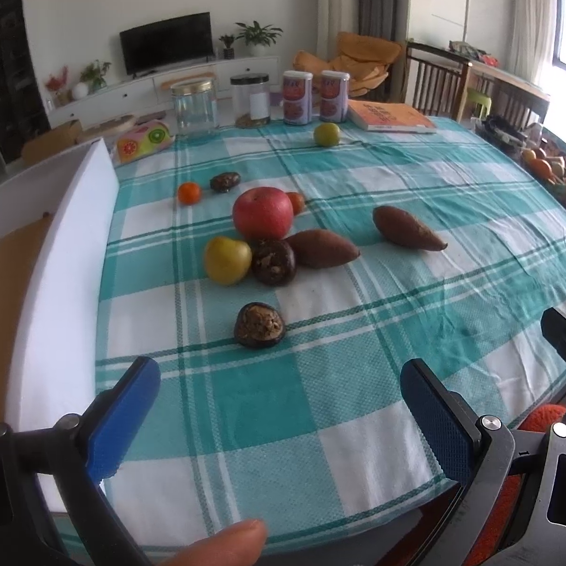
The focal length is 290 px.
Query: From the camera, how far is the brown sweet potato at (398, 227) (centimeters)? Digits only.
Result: 30.9
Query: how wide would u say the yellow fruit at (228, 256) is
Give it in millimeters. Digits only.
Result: 44
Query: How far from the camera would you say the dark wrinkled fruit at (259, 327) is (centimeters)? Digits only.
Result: 23.5
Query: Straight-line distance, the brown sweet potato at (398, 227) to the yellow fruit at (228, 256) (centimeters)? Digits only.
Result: 19.2
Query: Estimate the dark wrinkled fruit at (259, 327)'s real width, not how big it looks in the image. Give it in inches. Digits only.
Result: 1.7
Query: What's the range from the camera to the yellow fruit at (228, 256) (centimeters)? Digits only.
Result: 26.4
